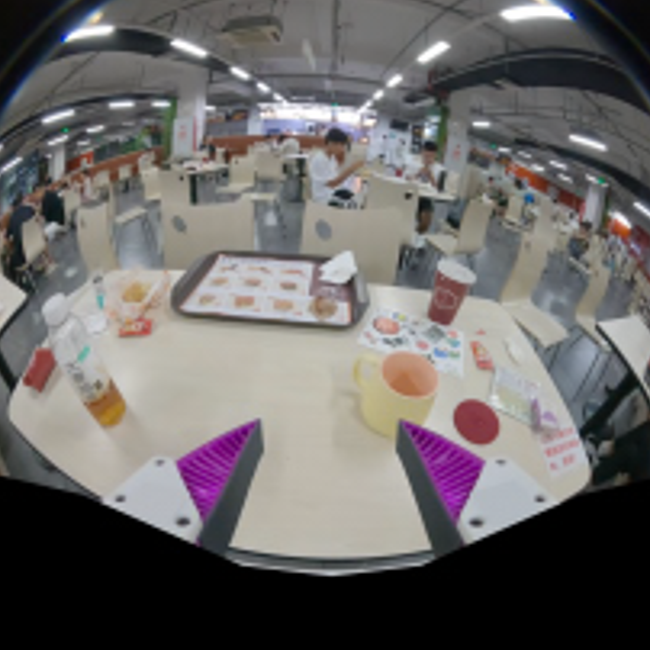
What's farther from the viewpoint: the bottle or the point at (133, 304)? The point at (133, 304), by depth.
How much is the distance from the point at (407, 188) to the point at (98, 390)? That's roughly 189 cm.
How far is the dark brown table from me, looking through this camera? I can't find the dark brown table in this picture.
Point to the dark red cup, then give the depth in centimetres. (448, 294), 54 cm
